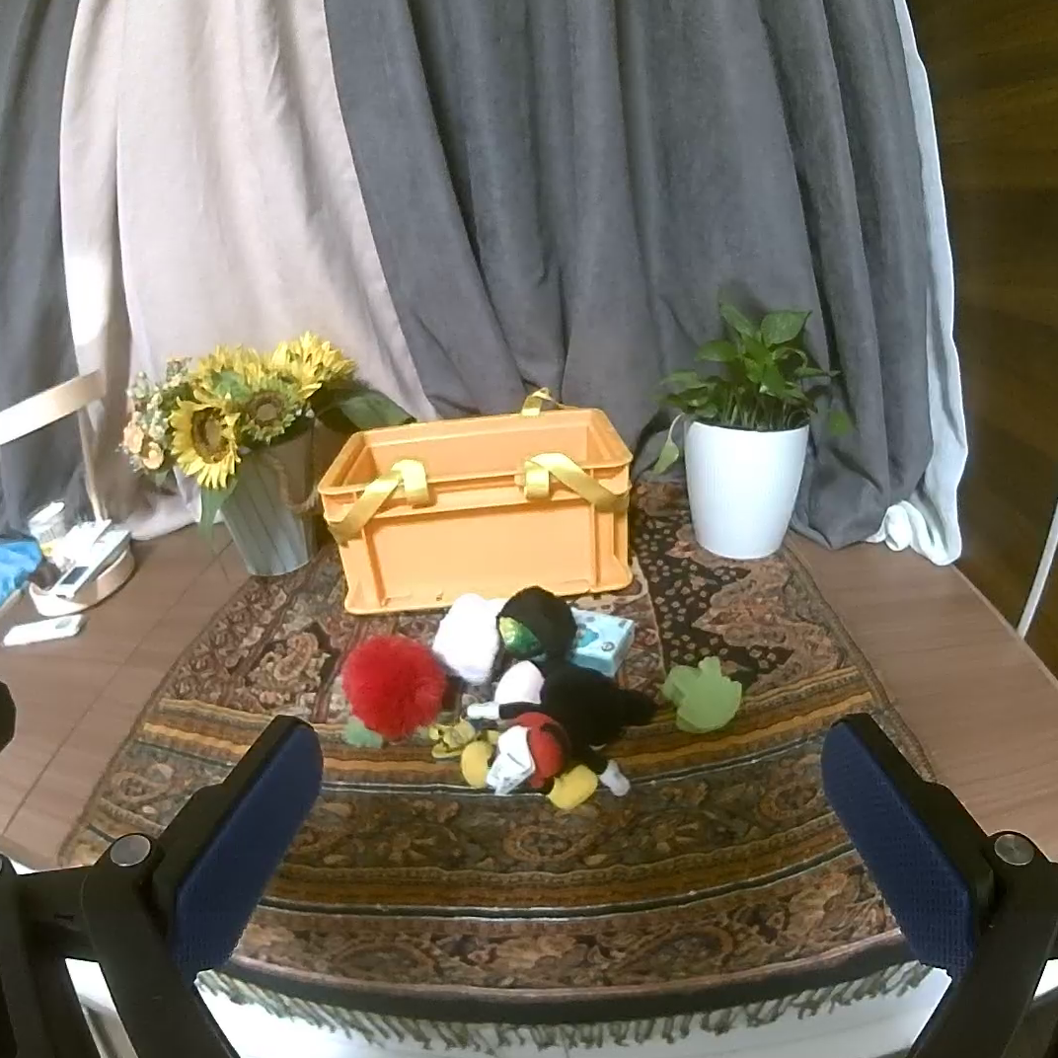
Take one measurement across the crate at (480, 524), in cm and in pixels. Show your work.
True size ≈ 28.6 cm
Edge pixels: (324, 522), (630, 491)
Size in the image = √((630 - 324)² + (522 - 491)²) = 308 px
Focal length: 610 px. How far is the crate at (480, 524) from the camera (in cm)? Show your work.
Distance from the camera = focal length × true size / size in the image = 610 × 28.6 / 308 = 56.6 cm
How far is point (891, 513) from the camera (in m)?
0.65
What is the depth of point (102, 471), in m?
0.73
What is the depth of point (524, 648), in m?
0.46
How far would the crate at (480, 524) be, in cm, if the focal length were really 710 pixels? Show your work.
Distance from the camera = focal length × true size / size in the image = 710 × 28.6 / 308 = 65.9 cm
